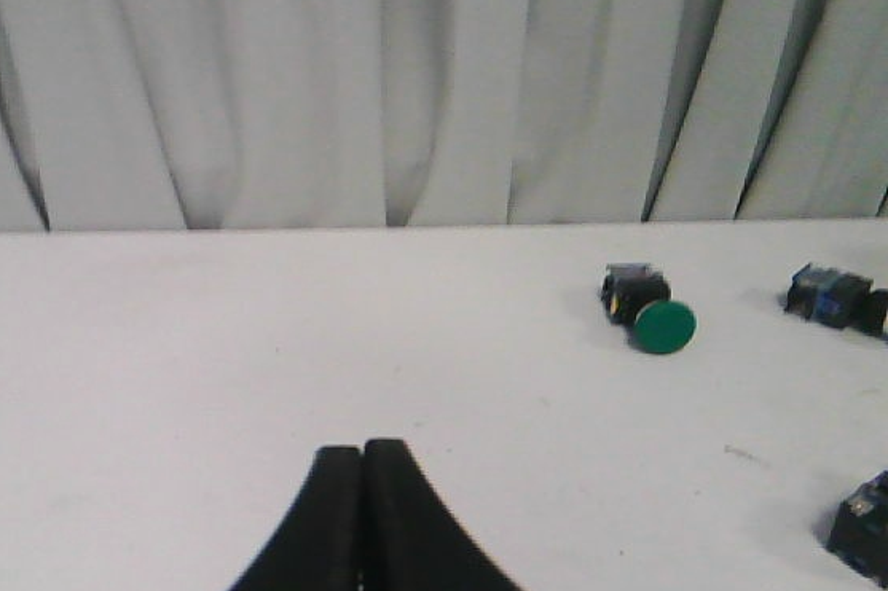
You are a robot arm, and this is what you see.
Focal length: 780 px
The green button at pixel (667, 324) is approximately 3.7 cm in width.
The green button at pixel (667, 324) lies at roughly 49.7 cm from the camera.
